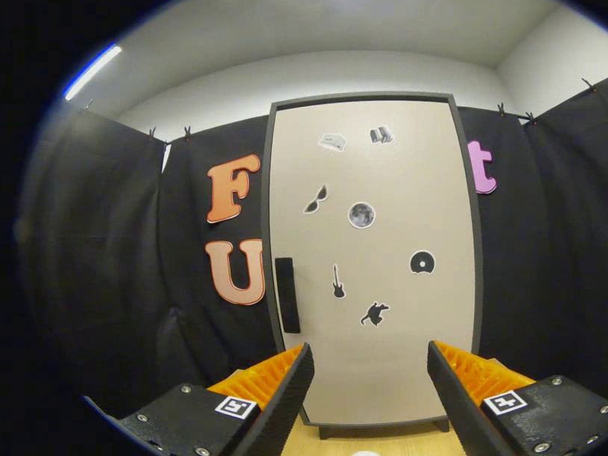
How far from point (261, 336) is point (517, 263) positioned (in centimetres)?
120.0

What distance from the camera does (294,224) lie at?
40.9cm

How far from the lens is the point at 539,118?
665 millimetres

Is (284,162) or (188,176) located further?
(188,176)

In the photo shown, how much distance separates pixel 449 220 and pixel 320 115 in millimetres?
319

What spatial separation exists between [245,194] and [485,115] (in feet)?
4.159

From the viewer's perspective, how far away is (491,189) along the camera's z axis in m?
0.830

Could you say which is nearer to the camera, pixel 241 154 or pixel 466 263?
pixel 466 263

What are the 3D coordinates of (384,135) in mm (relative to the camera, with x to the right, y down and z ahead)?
(130, -190, 383)

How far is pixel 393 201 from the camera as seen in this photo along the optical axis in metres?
0.369

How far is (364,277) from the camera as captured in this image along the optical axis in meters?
0.370

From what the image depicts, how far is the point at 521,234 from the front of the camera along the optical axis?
761 mm

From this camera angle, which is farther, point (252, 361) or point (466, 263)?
point (252, 361)

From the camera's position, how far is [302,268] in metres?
0.399

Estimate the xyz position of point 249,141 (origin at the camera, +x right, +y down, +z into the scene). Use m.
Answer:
(-0.290, -0.489, 1.132)

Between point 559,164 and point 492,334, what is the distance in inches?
38.92

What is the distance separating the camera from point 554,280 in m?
0.639

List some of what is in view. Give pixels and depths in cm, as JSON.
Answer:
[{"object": "shoe cabinet", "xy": [370, 264], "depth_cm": 37.0}]
